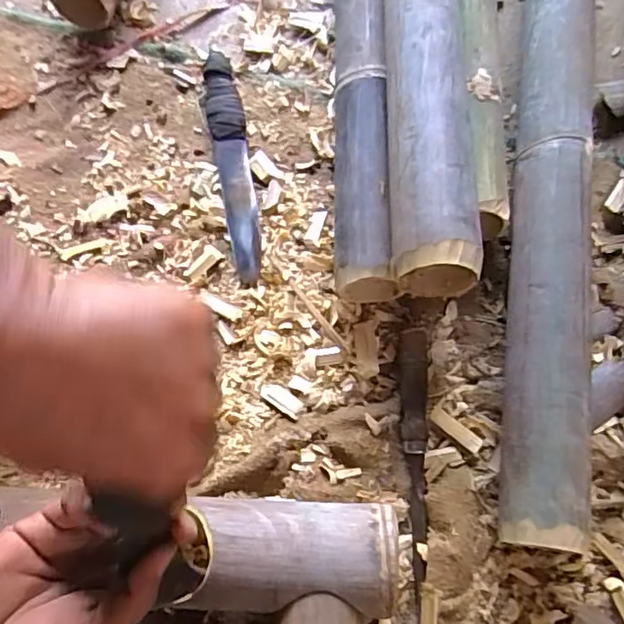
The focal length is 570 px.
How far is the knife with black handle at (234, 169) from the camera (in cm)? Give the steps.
Edges: (210, 51), (257, 279)
Physical size ≈ 23.6 cm
Size in pixels = √((257 − 210)² + (279 − 51)²) = 233 px
Distance = focal length × physical size ÷ size in pixels = 570 × 23.6 ÷ 233 = 57.7 cm
